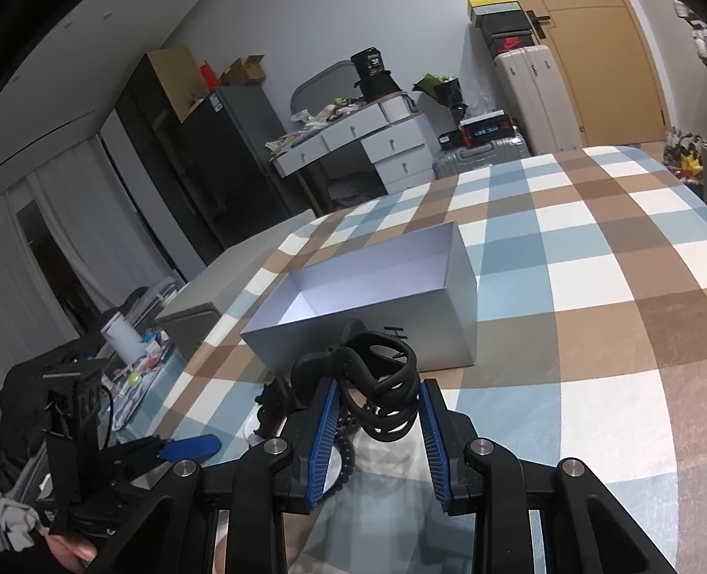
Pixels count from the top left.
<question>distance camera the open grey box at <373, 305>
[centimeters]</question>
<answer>It's roughly 18.6 centimeters from the lens.</answer>
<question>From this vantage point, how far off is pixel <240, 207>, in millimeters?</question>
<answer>It's roughly 2231 millimeters from the lens.</answer>
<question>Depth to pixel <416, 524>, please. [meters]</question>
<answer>0.118 meters.</answer>
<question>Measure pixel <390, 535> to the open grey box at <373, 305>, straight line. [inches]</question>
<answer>Around 5.2 inches.</answer>
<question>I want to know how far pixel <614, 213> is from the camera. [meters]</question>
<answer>Close to 0.232 meters.</answer>
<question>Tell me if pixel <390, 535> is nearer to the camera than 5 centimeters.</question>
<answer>No.</answer>
